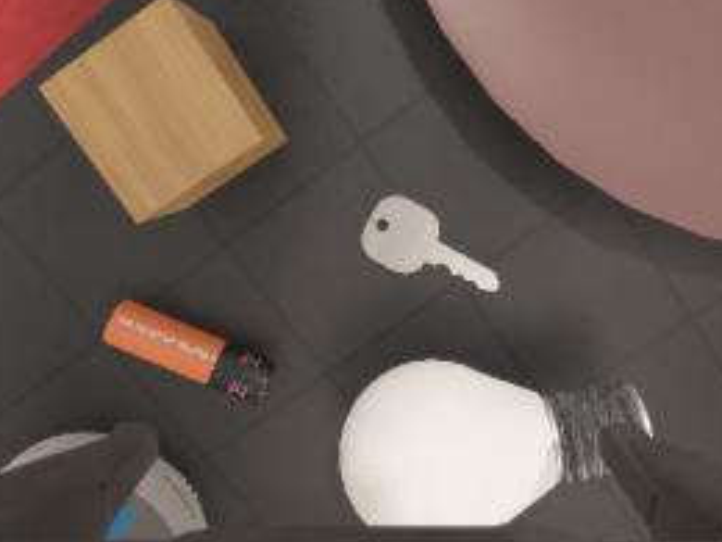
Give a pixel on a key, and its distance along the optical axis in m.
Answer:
[417,243], 0.185 m

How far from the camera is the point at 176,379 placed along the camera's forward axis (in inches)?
7.90

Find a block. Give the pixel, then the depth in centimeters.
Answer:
(162, 109), 14.7 centimeters

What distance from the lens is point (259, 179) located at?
186 mm

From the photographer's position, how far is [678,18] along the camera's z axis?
166 mm

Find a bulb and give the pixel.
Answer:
(470, 443)

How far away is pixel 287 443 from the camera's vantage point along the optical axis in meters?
0.203

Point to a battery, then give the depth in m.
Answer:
(190, 351), 0.184 m

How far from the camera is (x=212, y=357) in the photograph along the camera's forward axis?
0.184 m

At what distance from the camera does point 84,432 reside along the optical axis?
206mm

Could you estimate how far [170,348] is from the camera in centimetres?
18.3
